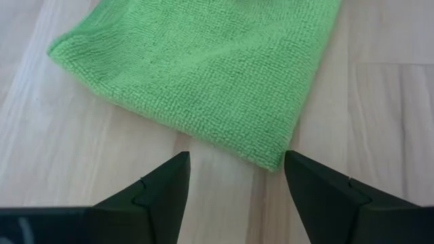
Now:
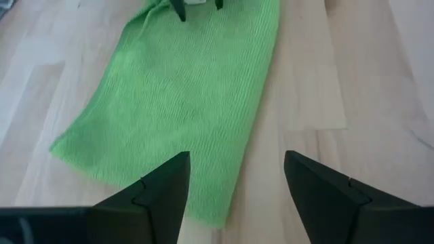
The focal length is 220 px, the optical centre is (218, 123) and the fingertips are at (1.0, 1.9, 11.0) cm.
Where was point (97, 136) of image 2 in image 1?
[111, 43]
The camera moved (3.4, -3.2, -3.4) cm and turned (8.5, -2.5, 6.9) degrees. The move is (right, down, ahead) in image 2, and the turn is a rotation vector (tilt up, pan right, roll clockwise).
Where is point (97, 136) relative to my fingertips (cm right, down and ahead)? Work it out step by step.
Match in image 1: (111, 43)
Lens distortion: small
Without the rotation = (111, 43) rotated by (-8.5, 2.5, -6.9) degrees = (120, 91)
Shift in y = 91 − 136 = -45 px
Pixels from centre = 91 − 123 = -32 px
Depth = (focal length × move down − pixels from centre × move ahead) / shift = (220 × (-3.2) − (-32) × (-3.4)) / (-45) = (-704 − 108.8) / (-45) = -812.8 / (-45) = 18.1 cm
Right of the camera = (x − centre x) × depth / focal length = (97 − 218) × 18.1 / 220 = -10.0 cm
Down from the camera = (y − centre y) × depth / focal length = (136 − 123) × 18.1 / 220 = 1.1 cm
Offset = (right, down, depth) − fingertips = (-10.0, 1.1, 18.1) − (1.0, 1.9, 11.0) = (-11.0, -0.8, 7.1) cm
Would closing now pinch that exact spot? no
